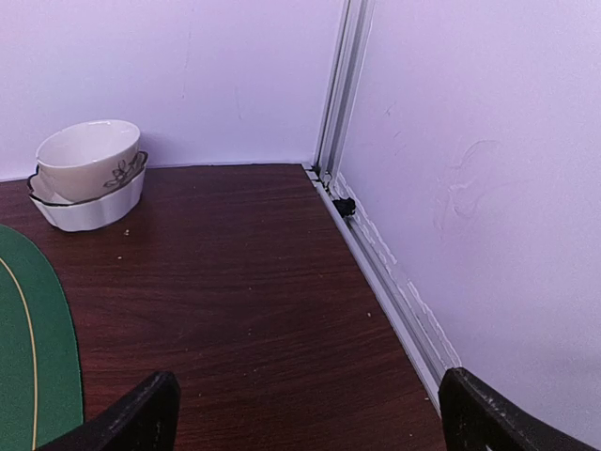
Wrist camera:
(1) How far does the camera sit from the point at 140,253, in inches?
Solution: 10.5 inches
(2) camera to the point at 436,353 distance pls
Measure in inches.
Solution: 9.3 inches
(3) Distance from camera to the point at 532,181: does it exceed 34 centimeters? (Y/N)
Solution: N
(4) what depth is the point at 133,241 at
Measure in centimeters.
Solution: 27.5 centimeters
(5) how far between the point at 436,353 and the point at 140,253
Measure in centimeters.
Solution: 27.5 centimeters
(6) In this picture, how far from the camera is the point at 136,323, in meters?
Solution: 0.209 meters
